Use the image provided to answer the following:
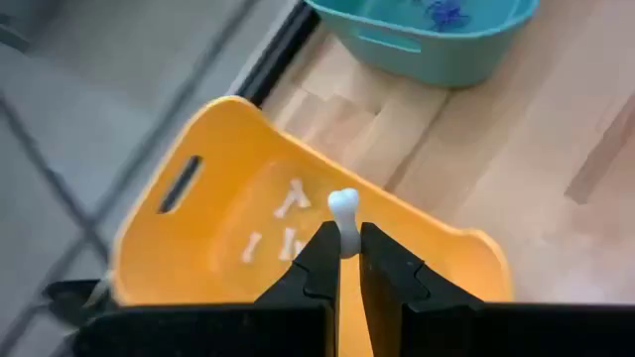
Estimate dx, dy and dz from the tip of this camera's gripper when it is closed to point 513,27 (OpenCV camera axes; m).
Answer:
(0.081, -0.092, 0.041)

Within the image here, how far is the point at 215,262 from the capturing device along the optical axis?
261 millimetres

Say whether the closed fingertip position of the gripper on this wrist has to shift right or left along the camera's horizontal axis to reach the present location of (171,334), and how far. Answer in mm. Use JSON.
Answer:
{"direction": "left", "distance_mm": 27}

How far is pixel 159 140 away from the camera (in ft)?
4.883

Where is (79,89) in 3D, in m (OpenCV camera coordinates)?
(-1.357, -0.518, 1.794)

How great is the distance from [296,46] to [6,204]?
2.335 metres

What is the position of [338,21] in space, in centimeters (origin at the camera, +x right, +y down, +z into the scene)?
(1.1, -9.6, 19.2)

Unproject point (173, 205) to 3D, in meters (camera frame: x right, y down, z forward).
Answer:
(-0.107, 0.018, 0.234)

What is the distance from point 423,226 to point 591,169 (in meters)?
0.106

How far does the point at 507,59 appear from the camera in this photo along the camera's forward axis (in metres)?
0.223

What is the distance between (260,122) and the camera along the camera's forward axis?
213mm

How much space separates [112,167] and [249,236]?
1.621m

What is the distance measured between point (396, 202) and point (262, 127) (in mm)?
105

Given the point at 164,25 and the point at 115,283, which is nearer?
the point at 115,283

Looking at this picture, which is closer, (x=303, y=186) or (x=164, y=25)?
(x=303, y=186)

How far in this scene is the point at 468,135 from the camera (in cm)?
22.1

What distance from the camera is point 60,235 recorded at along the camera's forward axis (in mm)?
1589

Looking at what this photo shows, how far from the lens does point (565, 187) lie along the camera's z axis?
194 mm

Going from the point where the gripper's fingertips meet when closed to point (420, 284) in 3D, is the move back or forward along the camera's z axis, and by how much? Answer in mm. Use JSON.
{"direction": "back", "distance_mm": 44}

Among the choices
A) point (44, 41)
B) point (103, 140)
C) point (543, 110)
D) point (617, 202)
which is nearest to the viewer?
point (617, 202)

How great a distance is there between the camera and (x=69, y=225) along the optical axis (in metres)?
1.577

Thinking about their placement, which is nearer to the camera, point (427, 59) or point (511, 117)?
point (427, 59)

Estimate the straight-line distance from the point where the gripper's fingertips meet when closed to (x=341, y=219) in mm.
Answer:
18

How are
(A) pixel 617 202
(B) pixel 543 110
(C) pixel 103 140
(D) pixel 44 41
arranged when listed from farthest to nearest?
(D) pixel 44 41
(C) pixel 103 140
(B) pixel 543 110
(A) pixel 617 202

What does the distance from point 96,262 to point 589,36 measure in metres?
1.801

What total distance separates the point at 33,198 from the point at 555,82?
2.293m

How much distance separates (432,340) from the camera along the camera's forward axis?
0.048 meters
